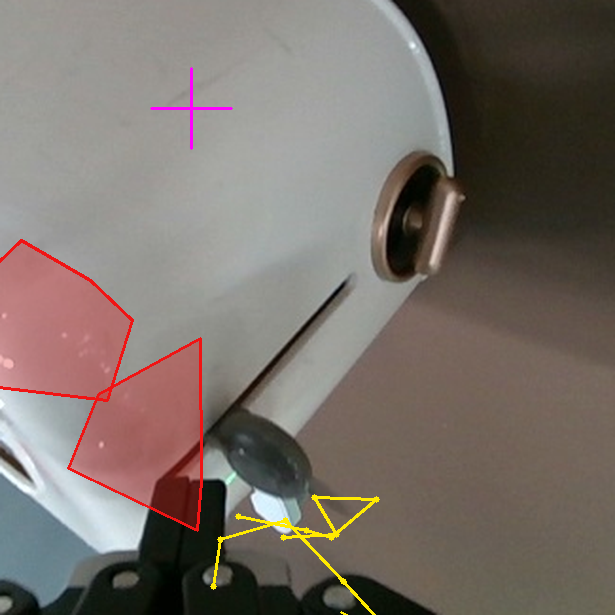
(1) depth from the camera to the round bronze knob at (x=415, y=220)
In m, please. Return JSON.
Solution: {"result_m": 0.211}
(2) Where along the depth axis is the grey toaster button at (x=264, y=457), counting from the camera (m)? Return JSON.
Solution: {"result_m": 0.162}
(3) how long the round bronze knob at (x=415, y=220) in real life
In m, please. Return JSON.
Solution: {"result_m": 0.038}
